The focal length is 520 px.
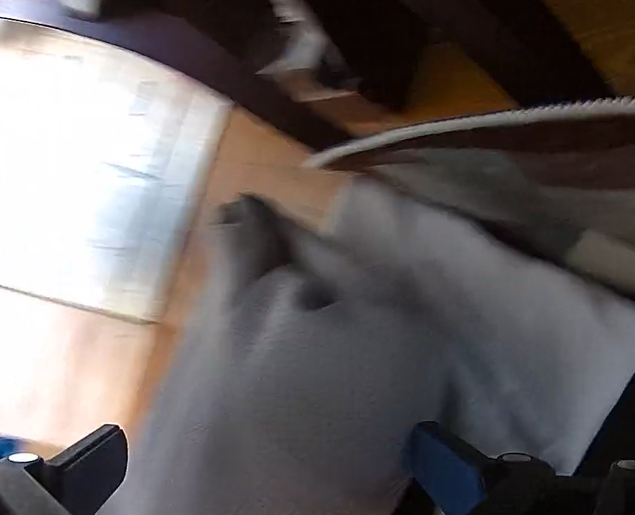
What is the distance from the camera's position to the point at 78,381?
1.43 metres

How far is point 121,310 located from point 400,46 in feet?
3.73

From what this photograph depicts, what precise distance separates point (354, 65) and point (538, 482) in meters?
0.64

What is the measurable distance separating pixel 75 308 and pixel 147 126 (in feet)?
1.85

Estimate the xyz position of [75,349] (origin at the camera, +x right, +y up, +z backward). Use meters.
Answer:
(-0.708, -0.263, -1.420)

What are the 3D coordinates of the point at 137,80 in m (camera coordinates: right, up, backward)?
(-0.487, 0.504, -1.355)

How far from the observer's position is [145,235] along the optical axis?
4.802 feet

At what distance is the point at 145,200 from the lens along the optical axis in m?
1.44

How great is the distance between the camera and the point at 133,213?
1434 millimetres

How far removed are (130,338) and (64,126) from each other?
651 millimetres

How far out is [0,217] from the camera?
124.9cm

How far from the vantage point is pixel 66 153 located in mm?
1309

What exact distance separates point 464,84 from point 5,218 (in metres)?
1.21

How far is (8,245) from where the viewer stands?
1278 millimetres

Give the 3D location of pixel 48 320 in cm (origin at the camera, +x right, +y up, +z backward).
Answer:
(-76.7, -17.1, -136.7)

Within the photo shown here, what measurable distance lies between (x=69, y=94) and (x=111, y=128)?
0.509 feet

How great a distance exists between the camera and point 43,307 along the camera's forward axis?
1356mm

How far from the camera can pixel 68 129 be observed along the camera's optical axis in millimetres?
1298
